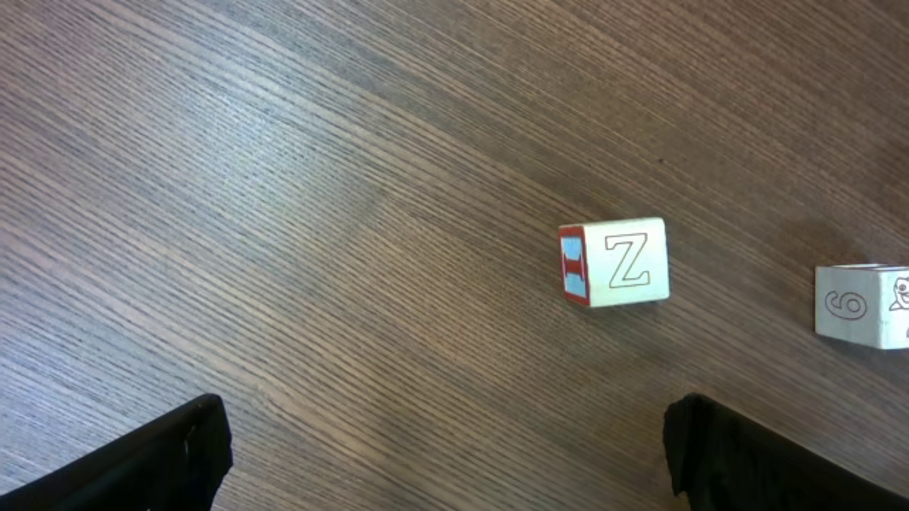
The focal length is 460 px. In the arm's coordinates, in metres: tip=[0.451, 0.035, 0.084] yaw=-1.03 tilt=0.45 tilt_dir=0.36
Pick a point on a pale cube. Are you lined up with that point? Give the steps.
Pale cube: at (614, 250)
Going straight down, the gripper lands at: (434, 335)
Offset right in the image ≈ 0.062 m
Offset up in the image ≈ 0.036 m
Image right, in the arm's axes = (cos(yaw), sin(yaw)) = (cos(-1.03), sin(-1.03)) = (0.515, -0.857)
Image up, in the arm's axes = (-sin(yaw), cos(yaw)) = (0.857, 0.515)
Move = offset right * image right + offset up * image up = 0.062 * (0.515, -0.857) + 0.036 * (0.857, 0.515) = (0.063, -0.035) m
New position = tip + move = (0.451, 0.035) + (0.063, -0.035) = (0.514, 0.000) m
Length of the move = sqrt(0.063^2 + (-0.035)^2) = 0.072 m
Lined up (within 0.02 m)? 0.072 >= 0.02, so no
